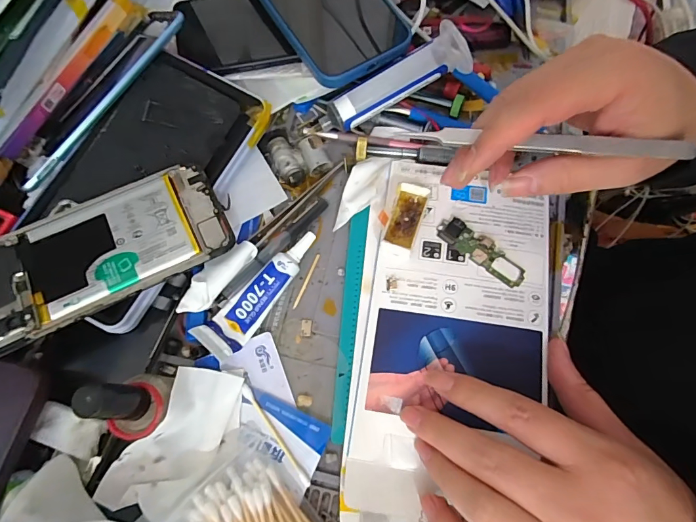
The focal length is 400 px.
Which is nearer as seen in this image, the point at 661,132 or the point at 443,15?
the point at 661,132

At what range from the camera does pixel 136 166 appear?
0.898ft

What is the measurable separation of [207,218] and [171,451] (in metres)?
0.144

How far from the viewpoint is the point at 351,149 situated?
0.322 m

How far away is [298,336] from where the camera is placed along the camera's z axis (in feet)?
0.884

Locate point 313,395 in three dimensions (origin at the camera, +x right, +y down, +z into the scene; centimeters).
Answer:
(-2.2, 8.7, 25.5)

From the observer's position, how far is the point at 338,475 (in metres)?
0.238

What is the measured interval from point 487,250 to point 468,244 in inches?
0.54

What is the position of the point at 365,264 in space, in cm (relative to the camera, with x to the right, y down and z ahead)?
(1.2, 0.3, 27.8)

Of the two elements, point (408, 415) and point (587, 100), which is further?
point (408, 415)

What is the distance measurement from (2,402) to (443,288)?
26.9cm

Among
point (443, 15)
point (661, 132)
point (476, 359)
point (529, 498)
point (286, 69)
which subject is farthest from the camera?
point (443, 15)

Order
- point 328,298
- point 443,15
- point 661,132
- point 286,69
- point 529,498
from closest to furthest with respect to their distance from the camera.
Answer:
point 529,498 < point 661,132 < point 328,298 < point 286,69 < point 443,15

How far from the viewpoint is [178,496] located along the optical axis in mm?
223

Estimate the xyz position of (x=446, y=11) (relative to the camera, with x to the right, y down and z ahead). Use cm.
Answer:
(8.9, -22.6, 36.4)

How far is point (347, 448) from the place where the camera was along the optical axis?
23.9cm

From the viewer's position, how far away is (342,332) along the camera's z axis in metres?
0.267

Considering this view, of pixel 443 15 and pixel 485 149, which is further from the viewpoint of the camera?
pixel 443 15

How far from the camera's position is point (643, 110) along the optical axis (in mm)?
199

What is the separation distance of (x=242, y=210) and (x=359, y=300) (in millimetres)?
106

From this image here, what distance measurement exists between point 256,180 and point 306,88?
8.4 centimetres

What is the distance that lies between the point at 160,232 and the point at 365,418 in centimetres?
17.2

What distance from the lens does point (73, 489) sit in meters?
0.224
